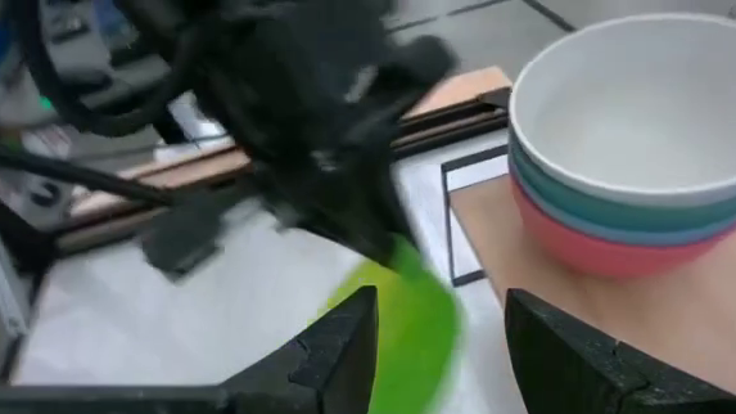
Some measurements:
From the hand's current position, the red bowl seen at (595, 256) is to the right.
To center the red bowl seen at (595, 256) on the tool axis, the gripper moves 0.106 meters to the right and 0.047 meters down.
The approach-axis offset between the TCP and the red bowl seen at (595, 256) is 0.136 meters.
